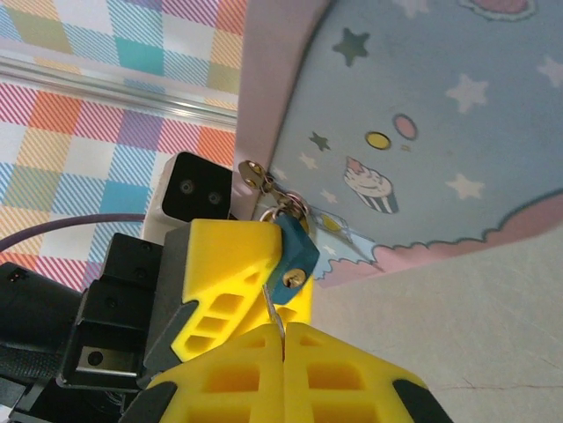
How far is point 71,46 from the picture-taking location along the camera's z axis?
671mm

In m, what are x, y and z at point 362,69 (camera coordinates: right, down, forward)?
(0.016, -0.028, 0.066)

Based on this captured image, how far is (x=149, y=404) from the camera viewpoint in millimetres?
58

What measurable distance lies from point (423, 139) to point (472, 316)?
6.26 inches

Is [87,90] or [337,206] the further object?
[87,90]

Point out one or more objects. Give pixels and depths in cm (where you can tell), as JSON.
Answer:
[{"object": "hasp", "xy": [257, 174], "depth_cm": 13.7}, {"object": "padlock", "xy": [297, 254], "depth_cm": 11.6}, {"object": "key", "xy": [273, 309]}]

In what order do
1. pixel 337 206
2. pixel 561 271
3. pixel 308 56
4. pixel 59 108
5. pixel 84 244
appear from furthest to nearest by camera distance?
1. pixel 59 108
2. pixel 84 244
3. pixel 561 271
4. pixel 337 206
5. pixel 308 56

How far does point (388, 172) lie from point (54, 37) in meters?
0.796

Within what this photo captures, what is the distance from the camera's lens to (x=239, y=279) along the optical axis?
119 mm

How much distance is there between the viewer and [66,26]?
62.4 centimetres

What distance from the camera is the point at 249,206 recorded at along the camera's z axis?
0.173 metres

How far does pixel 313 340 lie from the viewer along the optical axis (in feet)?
0.265

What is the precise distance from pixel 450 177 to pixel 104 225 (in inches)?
29.94

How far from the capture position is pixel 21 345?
18.7 cm

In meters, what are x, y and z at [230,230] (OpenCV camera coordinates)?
(-0.017, 0.007, 0.129)

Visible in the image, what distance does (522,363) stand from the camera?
0.156 meters

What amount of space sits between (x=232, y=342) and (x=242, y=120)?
0.222ft

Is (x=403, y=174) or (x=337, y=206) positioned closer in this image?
(x=403, y=174)
